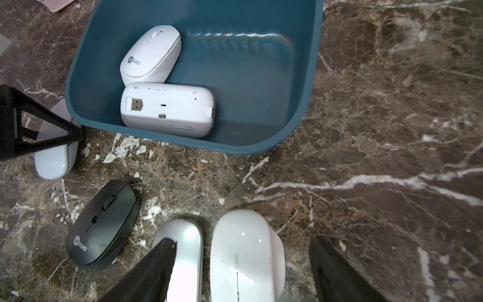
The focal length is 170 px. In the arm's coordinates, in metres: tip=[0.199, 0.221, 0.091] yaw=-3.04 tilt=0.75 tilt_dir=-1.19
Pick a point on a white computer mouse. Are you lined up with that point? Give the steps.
White computer mouse: pixel (247, 258)
Spot straight below the gripper: (256, 230)
Gap right in the picture ~ -0.008 m
Gap up in the picture ~ -0.020 m
Picture right, in the arm's axes = (cos(yaw), sin(yaw)) = (cos(-3.04), sin(-3.04)) = (-0.995, -0.101)
Picture up, in the arm's axes = (-sin(yaw), cos(yaw)) = (0.101, -0.995)
Move = gap right * picture right + gap up * picture up = -0.008 * (-0.995, -0.101) + (-0.020) * (0.101, -0.995) = (0.006, 0.021) m
New position = tip + move = (0.199, 0.221) + (0.006, 0.021) = (0.205, 0.242) m
Length of the move = sqrt(0.006**2 + 0.021**2) = 0.022 m
Lined up (within 0.02 m)? 0.022 >= 0.02, so no
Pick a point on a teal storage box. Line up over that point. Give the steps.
Teal storage box: pixel (250, 42)
Spot straight below the gripper: (256, 230)
Gap right in the picture ~ -0.007 m
Gap up in the picture ~ 0.202 m
Picture right, in the arm's axes = (cos(yaw), sin(yaw)) = (cos(-3.04), sin(-3.04)) = (-0.995, -0.101)
Picture up, in the arm's axes = (-sin(yaw), cos(yaw)) = (0.101, -0.995)
Move = gap right * picture right + gap up * picture up = -0.007 * (-0.995, -0.101) + 0.202 * (0.101, -0.995) = (0.027, -0.200) m
New position = tip + move = (0.199, 0.221) + (0.027, -0.200) = (0.226, 0.021) m
Length of the move = sqrt(0.027**2 + (-0.200)**2) = 0.202 m
Lined up before moving (within 0.02 m)? 0.202 >= 0.02, so no
